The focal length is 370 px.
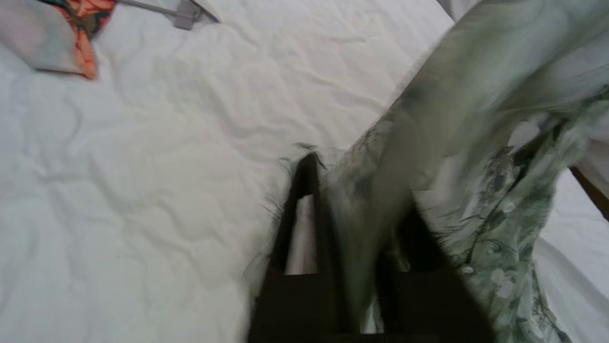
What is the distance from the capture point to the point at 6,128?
0.486 metres

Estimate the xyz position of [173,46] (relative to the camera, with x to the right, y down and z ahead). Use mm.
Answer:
(-214, -203, 608)

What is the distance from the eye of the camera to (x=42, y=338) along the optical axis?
39.7 centimetres

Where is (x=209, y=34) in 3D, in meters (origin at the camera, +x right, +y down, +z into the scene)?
(-0.163, -0.233, 0.636)

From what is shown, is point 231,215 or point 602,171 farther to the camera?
point 602,171

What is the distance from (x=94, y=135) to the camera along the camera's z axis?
1.665 feet

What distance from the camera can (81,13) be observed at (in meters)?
0.573

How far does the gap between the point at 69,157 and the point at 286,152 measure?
292 millimetres

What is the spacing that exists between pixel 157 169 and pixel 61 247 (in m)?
0.145

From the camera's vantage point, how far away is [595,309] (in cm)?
53.6

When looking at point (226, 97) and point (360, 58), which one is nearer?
point (226, 97)

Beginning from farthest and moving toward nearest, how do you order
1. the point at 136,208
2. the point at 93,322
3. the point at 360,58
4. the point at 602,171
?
the point at 602,171, the point at 360,58, the point at 136,208, the point at 93,322

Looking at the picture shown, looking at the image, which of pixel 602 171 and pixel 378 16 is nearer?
pixel 378 16

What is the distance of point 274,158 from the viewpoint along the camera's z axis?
1.811 ft

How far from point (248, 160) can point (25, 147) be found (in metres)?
0.288

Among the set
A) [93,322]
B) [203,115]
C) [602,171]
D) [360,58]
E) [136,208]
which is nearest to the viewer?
[93,322]

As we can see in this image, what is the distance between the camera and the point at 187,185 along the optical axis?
50.4 cm

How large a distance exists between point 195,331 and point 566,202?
62.4 centimetres

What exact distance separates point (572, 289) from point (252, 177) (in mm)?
504

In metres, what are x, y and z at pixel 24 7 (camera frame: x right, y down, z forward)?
(-0.408, -0.240, 0.542)

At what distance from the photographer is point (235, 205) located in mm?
505

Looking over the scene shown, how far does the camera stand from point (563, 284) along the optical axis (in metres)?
0.541

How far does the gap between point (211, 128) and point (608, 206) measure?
4.196ft
